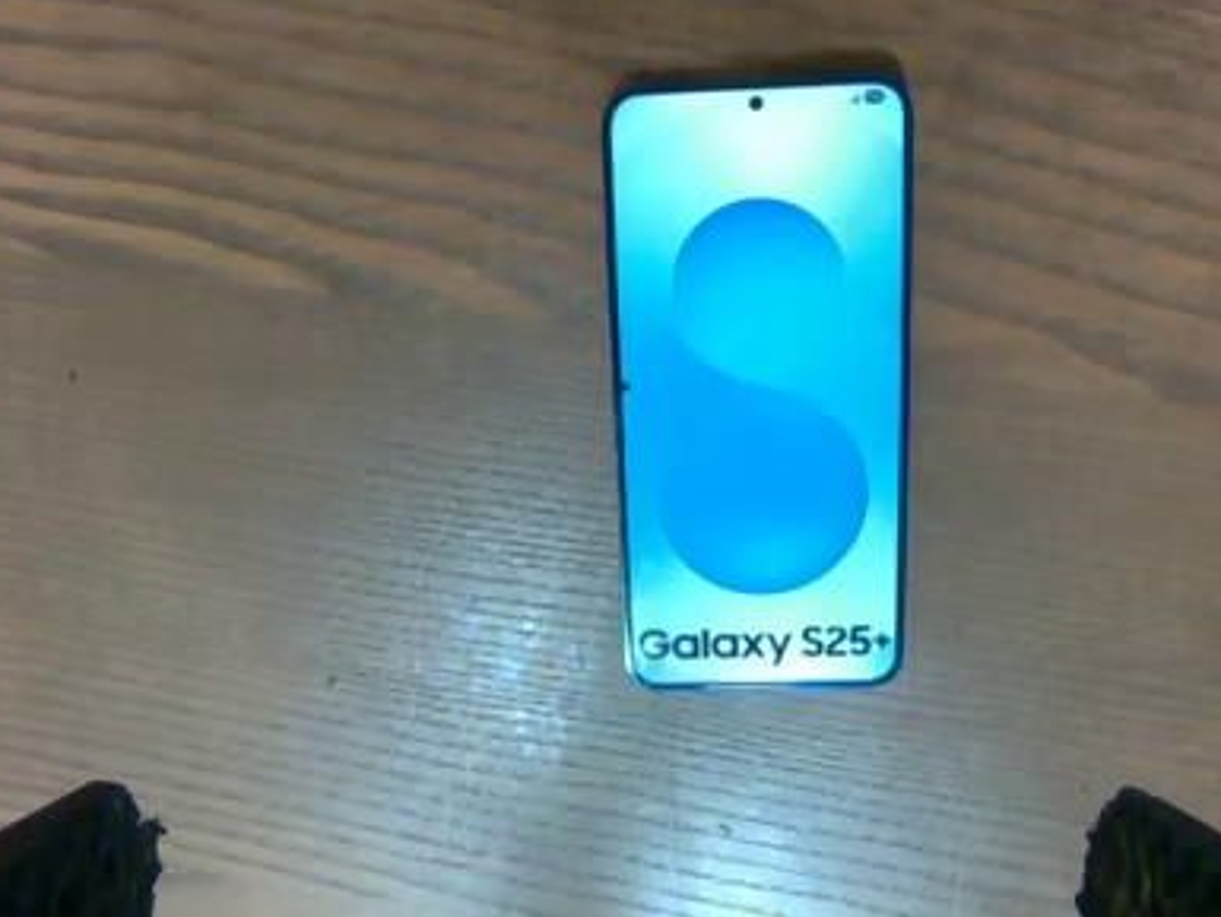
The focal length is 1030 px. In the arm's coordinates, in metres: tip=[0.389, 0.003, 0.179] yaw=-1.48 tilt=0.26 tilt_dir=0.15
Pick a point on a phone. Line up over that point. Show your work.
Phone: pixel (756, 166)
Where the gripper would land: (633, 472)
Gap right in the picture ~ 0.030 m
Gap up in the picture ~ 0.079 m
Picture right, in the arm's axes = (cos(yaw), sin(yaw)) = (cos(-1.48), sin(-1.48)) = (0.091, -0.996)
Picture up, in the arm's axes = (-sin(yaw), cos(yaw)) = (0.996, 0.091)
Move = gap right * picture right + gap up * picture up = 0.030 * (0.091, -0.996) + 0.079 * (0.996, 0.091) = (0.081, -0.023) m
Target = tip + move = (0.389, 0.003) + (0.081, -0.023) = (0.470, -0.020) m
Length of the move = sqrt(0.081**2 + (-0.023)**2) = 0.084 m
Lined up to begin with (within 0.02 m)? 0.084 >= 0.02, so no
